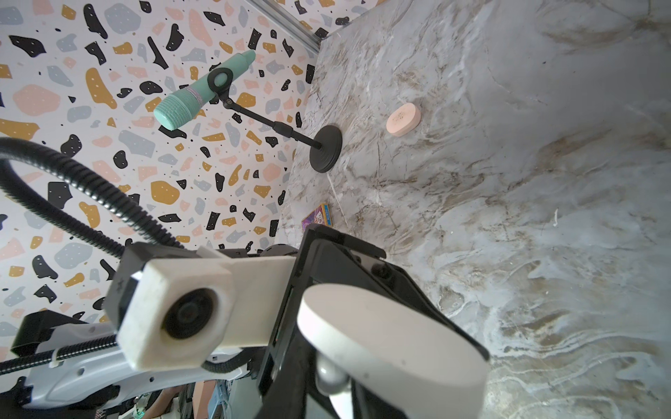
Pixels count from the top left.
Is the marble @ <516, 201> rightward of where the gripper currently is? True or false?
true
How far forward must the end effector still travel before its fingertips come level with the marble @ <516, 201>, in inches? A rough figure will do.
8 in
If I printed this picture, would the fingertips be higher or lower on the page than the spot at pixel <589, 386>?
higher
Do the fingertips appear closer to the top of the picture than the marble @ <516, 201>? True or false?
false
